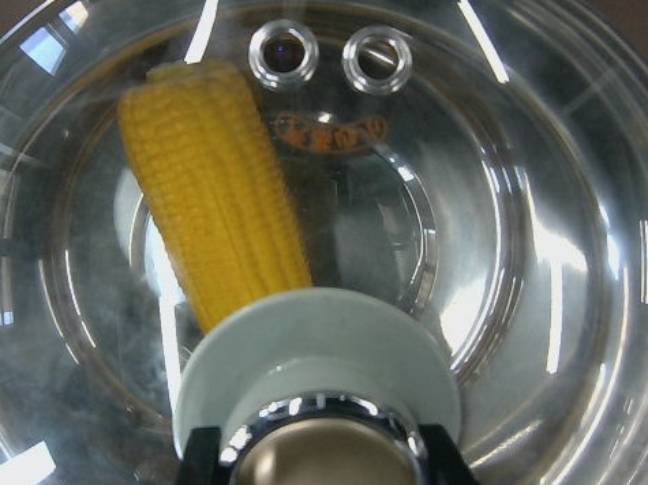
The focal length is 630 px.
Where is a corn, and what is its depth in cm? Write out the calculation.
Position in the image: (212, 214)
Endpoints: (152, 213), (277, 161)
Size in the image = √((277 - 152)² + (213 - 161)²) = 135 px
True size ≈ 4.9 cm
Distance from the camera = focal length × true size / size in the image = 630 × 4.9 / 135 = 22.9 cm
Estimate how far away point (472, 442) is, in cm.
24.8
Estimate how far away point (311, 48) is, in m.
0.201
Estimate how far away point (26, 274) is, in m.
0.233
